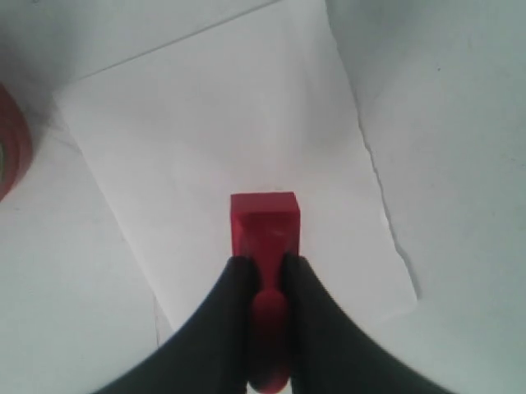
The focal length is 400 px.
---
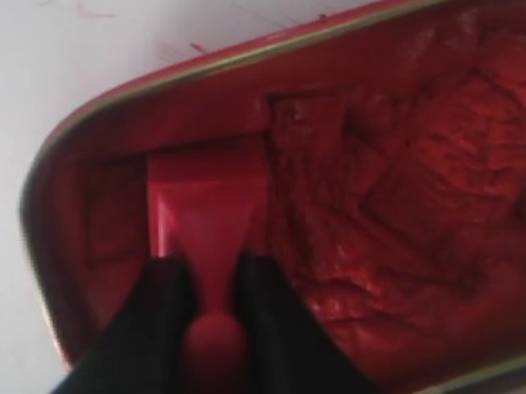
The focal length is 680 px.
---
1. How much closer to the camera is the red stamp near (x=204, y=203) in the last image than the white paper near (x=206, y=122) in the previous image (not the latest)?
2 inches
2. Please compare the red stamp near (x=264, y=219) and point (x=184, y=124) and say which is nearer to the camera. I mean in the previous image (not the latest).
the red stamp near (x=264, y=219)
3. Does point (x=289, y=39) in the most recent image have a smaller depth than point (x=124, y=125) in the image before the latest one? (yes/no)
yes
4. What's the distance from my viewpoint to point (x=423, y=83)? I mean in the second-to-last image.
6 inches
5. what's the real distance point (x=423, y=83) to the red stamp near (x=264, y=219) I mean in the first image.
4 inches
